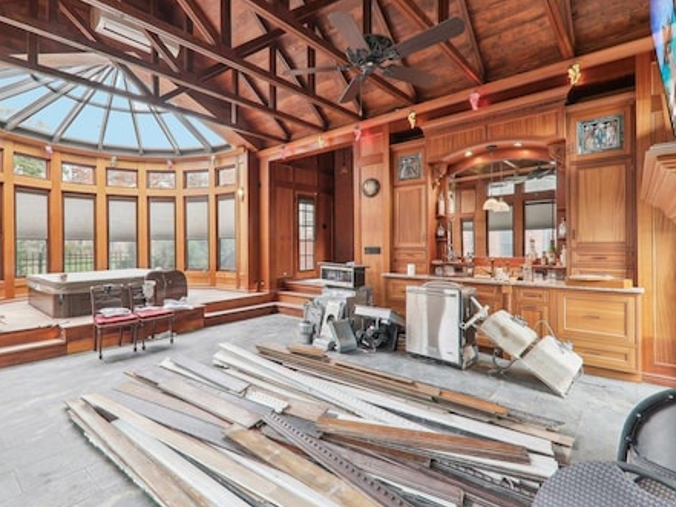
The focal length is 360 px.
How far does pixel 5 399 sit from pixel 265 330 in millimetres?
3685

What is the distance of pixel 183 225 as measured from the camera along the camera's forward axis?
348 inches

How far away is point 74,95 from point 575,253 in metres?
9.48

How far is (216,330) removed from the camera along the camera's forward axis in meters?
6.14

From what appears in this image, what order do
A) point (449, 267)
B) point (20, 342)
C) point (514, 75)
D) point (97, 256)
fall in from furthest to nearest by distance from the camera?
1. point (97, 256)
2. point (449, 267)
3. point (514, 75)
4. point (20, 342)

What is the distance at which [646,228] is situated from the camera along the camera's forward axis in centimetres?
453

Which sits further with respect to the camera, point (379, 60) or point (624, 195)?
point (624, 195)

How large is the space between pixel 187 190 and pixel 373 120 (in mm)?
5095

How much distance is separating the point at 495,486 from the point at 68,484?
105 inches

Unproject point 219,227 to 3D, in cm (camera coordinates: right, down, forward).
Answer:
(-308, -67, 880)

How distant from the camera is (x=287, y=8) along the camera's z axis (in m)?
3.74

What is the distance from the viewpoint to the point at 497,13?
190 inches

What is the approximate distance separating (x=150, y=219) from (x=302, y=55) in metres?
5.55

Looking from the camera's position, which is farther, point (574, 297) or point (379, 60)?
point (574, 297)

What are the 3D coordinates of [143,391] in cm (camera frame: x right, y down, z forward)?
(-192, 134, 327)

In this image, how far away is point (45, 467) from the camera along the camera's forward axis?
219 cm

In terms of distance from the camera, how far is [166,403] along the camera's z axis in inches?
121

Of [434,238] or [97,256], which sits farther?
[97,256]

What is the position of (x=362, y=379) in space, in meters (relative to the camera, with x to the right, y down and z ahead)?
(0.22, 1.34, 3.92)

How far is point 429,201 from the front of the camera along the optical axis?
6.24m

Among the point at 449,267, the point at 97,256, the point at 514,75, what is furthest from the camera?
the point at 97,256

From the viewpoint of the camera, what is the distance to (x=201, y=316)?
6289 millimetres

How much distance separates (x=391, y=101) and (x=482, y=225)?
263 centimetres
